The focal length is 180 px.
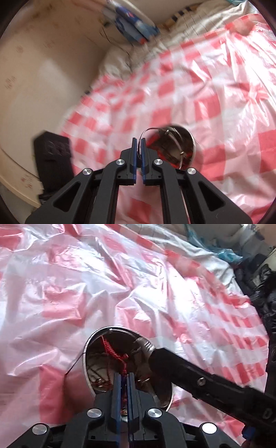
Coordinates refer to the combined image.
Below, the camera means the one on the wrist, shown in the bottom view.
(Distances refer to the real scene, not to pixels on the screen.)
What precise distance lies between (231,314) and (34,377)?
2.357 ft

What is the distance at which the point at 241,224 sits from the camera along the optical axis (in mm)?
990

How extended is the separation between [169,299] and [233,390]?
302 mm

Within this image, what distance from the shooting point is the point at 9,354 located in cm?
12.2

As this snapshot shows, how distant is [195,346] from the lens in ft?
1.091

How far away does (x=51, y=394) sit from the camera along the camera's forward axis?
0.136 m

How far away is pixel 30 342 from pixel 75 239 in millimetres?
246

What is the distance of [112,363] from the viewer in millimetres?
194

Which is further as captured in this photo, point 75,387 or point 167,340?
point 167,340

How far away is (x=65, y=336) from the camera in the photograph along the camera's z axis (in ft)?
0.580

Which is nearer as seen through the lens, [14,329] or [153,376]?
[14,329]

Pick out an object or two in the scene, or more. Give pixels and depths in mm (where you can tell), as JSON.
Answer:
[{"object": "red-and-white checked plastic sheet", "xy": [8, 285], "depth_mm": 151}, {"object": "black bag", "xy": [269, 296], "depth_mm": 807}, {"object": "red braided cord", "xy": [113, 351]}, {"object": "round shiny metal tin", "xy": [164, 394], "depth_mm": 176}]

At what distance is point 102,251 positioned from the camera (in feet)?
1.044

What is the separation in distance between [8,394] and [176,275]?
48.6cm

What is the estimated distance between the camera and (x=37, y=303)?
168 millimetres

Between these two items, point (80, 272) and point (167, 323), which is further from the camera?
point (167, 323)

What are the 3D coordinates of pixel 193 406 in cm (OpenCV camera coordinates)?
(8.3, 10.2, 23.5)

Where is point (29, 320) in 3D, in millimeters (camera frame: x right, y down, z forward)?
(-107, -15, 151)
